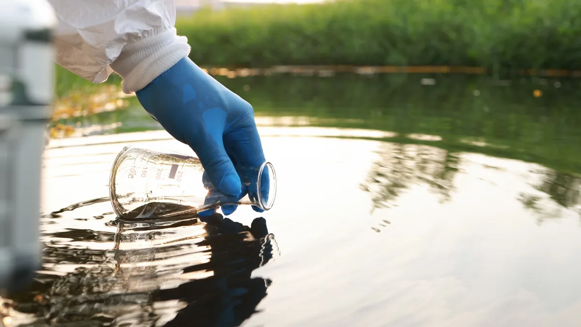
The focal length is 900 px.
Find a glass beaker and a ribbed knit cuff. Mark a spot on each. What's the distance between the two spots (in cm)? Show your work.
Glass beaker: pixel (179, 185), depth ≈ 80.1 cm
Ribbed knit cuff: pixel (149, 59), depth ≈ 75.8 cm
Gap across the image ≈ 10.9 cm
Depth gap = 80.1 − 75.8 = 4.3 cm
Straight-line distance = √(gap across the image² + depth gap²) = √(10.9² + 4.3²) = 11.7 cm
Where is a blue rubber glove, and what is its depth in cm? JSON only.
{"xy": [206, 124], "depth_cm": 77.1}
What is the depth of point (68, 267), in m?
0.689
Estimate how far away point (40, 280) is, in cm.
66.5
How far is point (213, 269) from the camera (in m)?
0.682
